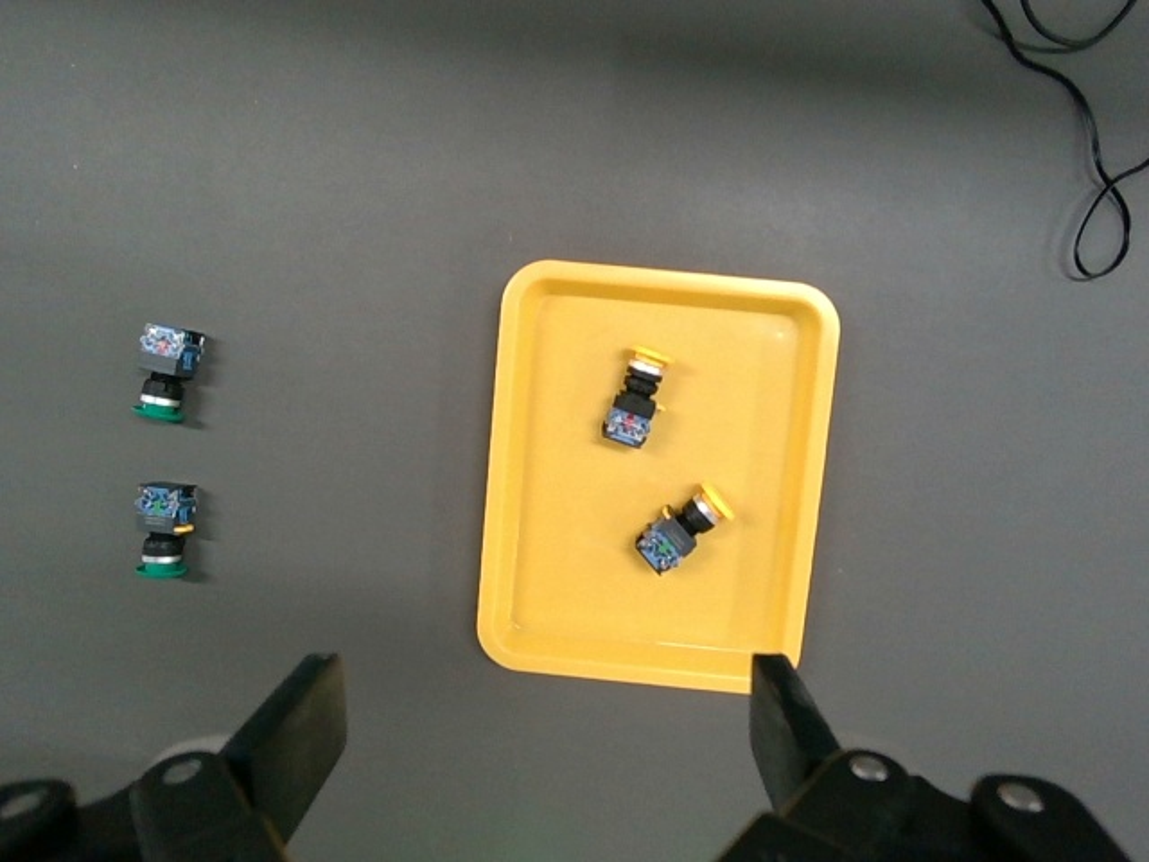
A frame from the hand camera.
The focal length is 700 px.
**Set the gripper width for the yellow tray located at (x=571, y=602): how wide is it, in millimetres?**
About 264 mm.

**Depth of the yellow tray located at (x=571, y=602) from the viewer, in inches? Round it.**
About 23 in.

